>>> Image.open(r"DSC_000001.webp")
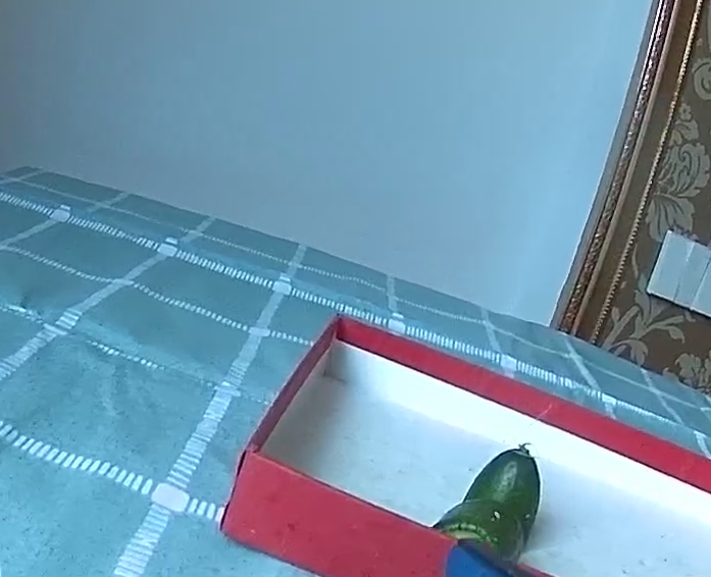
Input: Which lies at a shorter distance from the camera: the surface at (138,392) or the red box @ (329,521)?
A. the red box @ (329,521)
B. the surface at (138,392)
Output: A
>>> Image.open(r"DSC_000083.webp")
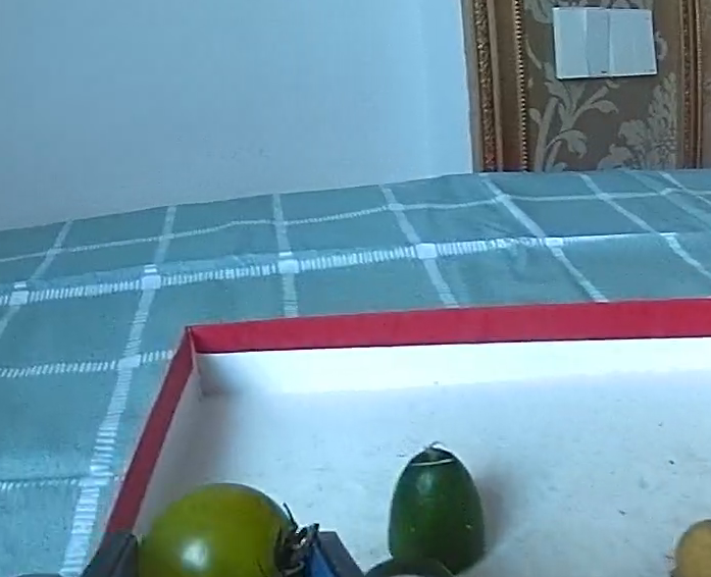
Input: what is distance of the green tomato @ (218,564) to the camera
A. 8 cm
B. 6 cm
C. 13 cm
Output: C
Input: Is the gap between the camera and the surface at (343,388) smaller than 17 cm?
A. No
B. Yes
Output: A
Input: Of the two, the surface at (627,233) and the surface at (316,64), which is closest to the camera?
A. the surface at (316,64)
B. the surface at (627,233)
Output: B
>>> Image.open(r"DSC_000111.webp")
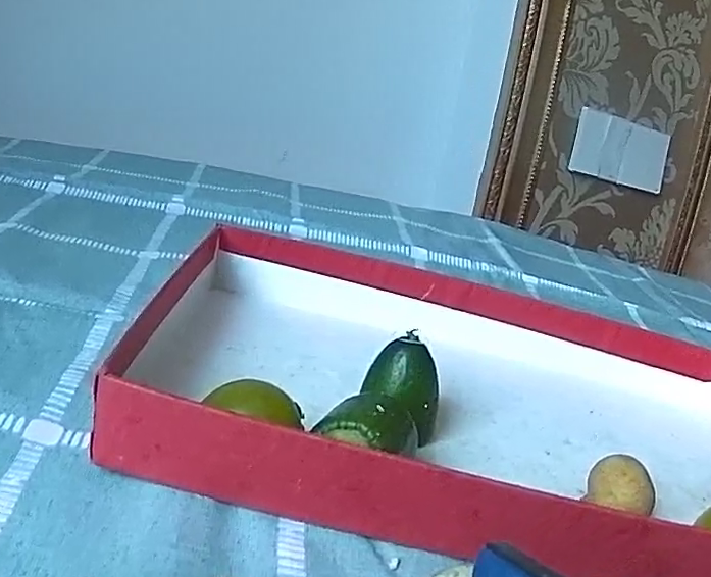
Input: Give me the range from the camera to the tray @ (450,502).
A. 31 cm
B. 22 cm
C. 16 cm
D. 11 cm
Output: B
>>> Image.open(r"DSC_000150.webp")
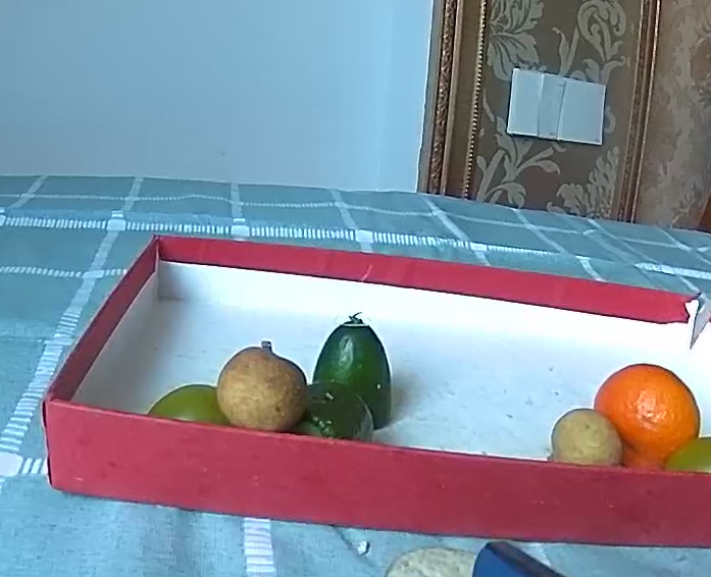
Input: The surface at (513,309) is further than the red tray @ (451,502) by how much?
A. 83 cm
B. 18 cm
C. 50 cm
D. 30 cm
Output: B
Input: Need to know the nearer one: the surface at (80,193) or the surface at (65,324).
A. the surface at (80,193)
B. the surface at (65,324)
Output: B
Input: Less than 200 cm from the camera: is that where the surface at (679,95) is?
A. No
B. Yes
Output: B
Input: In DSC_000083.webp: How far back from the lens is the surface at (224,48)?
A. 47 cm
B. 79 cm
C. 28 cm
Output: B
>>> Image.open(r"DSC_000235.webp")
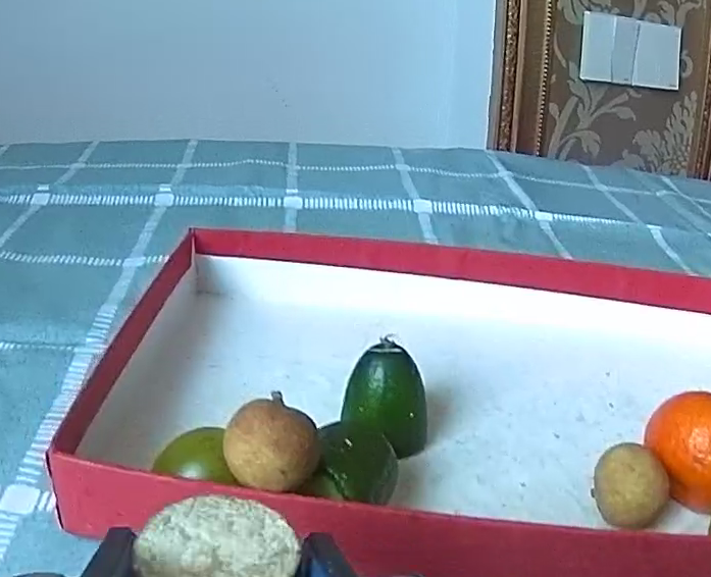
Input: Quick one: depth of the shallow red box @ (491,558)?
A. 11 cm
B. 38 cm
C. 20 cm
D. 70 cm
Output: C
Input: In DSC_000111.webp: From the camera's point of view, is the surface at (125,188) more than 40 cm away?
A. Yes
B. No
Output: A
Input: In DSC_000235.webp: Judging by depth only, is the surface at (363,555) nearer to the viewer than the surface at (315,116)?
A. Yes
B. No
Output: A
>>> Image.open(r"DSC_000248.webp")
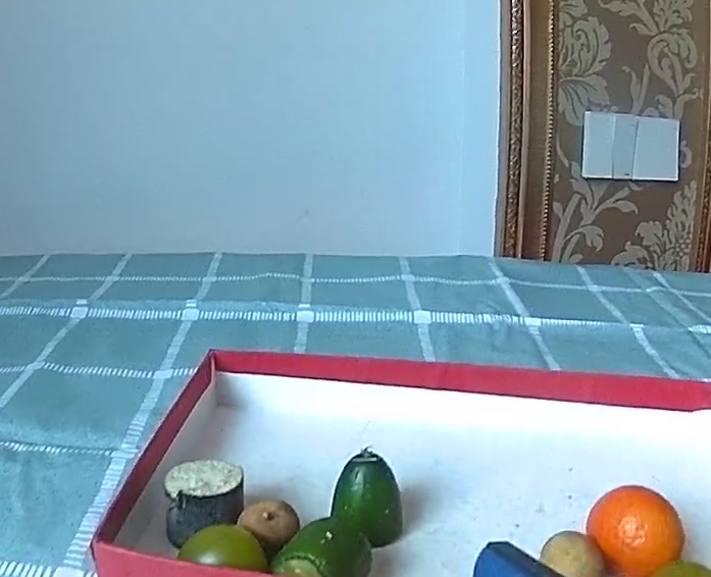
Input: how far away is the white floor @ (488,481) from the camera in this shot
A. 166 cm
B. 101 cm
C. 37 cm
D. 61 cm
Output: C
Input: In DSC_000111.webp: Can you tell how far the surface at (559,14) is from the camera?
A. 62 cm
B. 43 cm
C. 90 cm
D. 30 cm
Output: C
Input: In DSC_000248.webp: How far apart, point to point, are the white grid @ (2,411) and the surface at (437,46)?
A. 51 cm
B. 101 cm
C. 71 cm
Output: C
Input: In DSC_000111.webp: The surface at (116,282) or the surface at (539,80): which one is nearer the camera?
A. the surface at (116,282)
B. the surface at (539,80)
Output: A
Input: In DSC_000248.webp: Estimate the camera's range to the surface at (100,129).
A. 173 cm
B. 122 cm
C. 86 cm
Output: C
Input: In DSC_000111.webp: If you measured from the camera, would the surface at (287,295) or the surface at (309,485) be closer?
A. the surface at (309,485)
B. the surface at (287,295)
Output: A
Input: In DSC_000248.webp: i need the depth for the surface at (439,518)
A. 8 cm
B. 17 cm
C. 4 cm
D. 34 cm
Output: D
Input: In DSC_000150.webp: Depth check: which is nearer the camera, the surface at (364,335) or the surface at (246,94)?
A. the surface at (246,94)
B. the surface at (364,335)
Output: B
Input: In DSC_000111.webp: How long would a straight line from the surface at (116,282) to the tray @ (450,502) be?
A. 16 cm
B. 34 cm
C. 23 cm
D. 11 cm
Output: C
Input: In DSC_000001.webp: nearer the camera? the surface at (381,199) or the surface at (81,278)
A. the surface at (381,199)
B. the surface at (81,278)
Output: B
